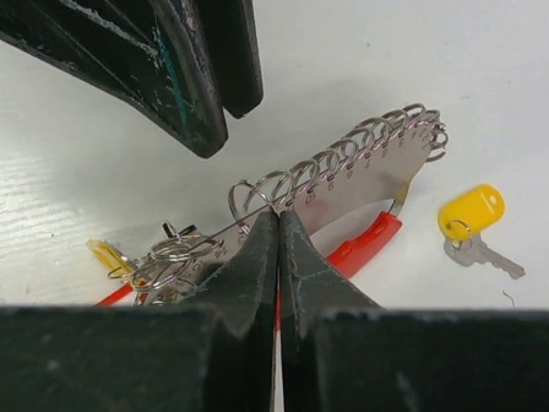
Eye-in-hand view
I'd like to know the width of the yellow-tagged key @ x=479, y=207. Measure in cm.
about 2.2 cm
distance camera the yellow-tagged key @ x=479, y=207
Measure in cm.
about 27.5 cm
